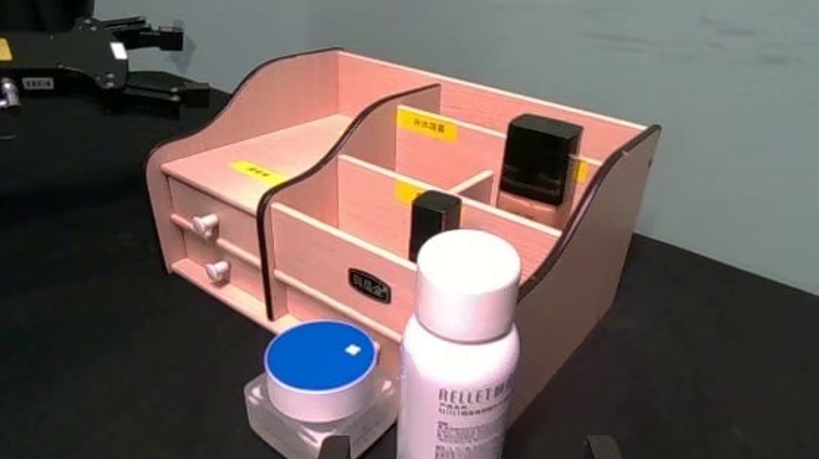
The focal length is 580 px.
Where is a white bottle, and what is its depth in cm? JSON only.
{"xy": [460, 337], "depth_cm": 19.3}
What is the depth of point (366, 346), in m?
0.287
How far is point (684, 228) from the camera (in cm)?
52.5
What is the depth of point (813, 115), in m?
0.432
